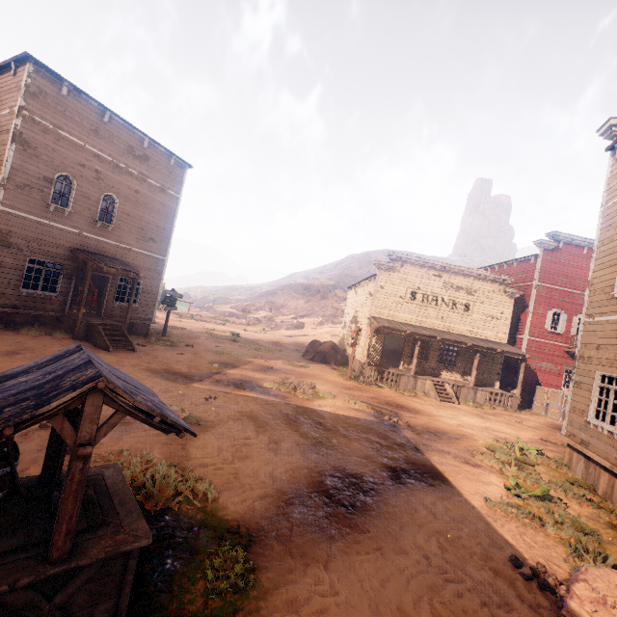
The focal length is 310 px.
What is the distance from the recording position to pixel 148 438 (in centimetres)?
639

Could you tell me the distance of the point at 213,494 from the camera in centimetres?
502

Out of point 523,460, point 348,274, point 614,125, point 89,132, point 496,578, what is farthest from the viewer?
point 348,274

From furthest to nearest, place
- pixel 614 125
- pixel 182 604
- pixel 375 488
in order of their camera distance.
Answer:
1. pixel 614 125
2. pixel 375 488
3. pixel 182 604

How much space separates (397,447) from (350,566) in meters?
5.32

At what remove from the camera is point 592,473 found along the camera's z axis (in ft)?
29.5

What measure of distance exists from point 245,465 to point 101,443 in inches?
108

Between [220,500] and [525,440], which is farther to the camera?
[525,440]

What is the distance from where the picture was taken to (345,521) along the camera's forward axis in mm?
5152

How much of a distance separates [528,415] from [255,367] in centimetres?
1700

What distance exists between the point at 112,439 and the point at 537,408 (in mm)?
25048

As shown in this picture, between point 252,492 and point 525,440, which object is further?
point 525,440

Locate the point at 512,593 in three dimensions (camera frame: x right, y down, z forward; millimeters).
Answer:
(2835, 3961, 4289)

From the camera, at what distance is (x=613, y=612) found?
3953 millimetres

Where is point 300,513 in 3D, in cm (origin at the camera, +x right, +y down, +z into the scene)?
(-14, 341, 513)

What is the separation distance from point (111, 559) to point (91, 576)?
17cm

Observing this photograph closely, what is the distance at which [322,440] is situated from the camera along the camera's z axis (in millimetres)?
8500

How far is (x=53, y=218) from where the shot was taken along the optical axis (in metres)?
13.9

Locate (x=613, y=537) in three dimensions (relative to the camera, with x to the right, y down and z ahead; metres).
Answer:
(6.31, 4.73, 6.38)

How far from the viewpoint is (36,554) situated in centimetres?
255

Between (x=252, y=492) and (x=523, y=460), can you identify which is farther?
(x=523, y=460)

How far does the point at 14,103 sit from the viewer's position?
12.5 meters

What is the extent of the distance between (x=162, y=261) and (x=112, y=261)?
4020 mm
